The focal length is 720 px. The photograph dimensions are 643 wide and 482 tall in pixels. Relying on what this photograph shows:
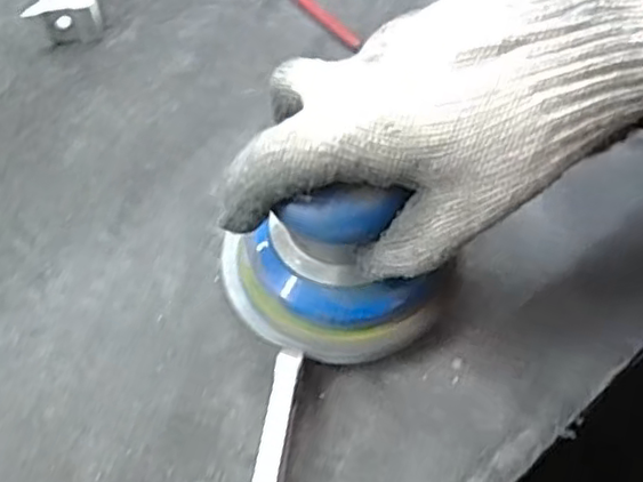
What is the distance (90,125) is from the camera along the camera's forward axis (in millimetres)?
443

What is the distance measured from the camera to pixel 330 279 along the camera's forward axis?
1.118ft

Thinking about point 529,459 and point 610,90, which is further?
point 529,459

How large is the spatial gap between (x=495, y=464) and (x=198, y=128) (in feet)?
0.824

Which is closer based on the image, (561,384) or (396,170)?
(396,170)

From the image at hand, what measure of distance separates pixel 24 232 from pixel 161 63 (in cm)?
14.3

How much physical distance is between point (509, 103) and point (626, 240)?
0.592 ft

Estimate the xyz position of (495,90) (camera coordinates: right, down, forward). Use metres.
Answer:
(0.063, -0.055, 0.265)

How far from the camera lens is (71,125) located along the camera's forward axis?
444mm

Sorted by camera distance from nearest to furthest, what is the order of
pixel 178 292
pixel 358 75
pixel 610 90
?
pixel 610 90, pixel 358 75, pixel 178 292

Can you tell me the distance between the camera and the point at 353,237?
306 millimetres

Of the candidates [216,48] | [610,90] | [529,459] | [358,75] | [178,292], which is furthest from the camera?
[216,48]

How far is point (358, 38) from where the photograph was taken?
47.0 centimetres

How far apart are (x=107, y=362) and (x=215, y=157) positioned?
0.447 ft

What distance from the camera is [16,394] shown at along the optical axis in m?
0.361

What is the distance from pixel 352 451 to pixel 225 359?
0.078 meters

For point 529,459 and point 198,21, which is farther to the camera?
point 198,21

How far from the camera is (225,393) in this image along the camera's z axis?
36.2 centimetres

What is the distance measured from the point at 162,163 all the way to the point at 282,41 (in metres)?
0.123

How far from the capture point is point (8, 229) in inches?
16.04

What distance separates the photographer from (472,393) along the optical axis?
0.364 meters

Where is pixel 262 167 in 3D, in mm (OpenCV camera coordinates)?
(-24, -30, 287)

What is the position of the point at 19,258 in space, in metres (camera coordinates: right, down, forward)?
(-0.169, 0.010, 0.398)
